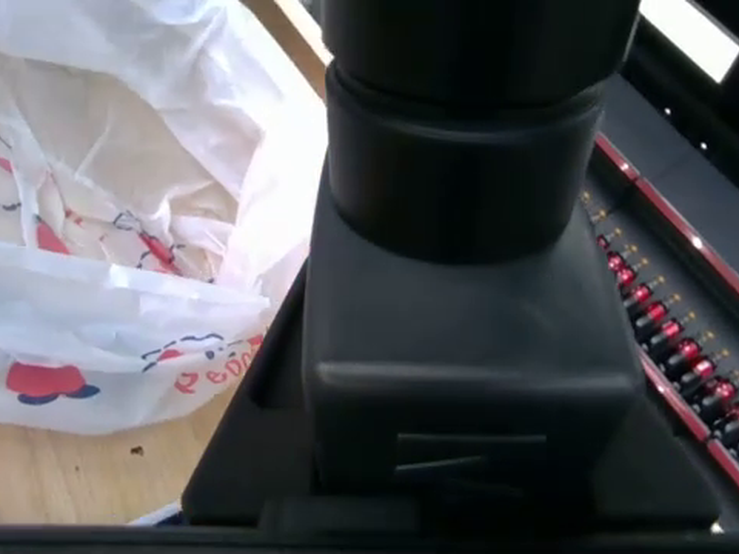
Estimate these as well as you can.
Length of the straight line joining the spot at pixel (x=713, y=263) and the shopping bag @ (x=63, y=231)? I need it in centimetres. Leave out the unit.
207.3
The spot at pixel (x=65, y=188) — depth? I need it in centimetres. Leave out the unit.
29.6
How much distance separates the camera from the shopping bag @ (x=63, y=231)? I need it in centimetres. Leave out the unit.
26.8
What is the distance between the camera and the spot at pixel (x=647, y=146)? I need it in centimetres. Leave out the unit.
209.3
Report the depth value at the bottle @ (x=655, y=314). I need it in centimetres. Leave out the unit.
182.8
For my depth test, please say which of the spot at pixel (x=163, y=266) and the spot at pixel (x=690, y=190) is the farther object.
spot at pixel (x=690, y=190)
Work out how far the spot at pixel (x=647, y=146) is from the bottle @ (x=655, y=314). I need it in centimetres. Leave out the unit.
76.1
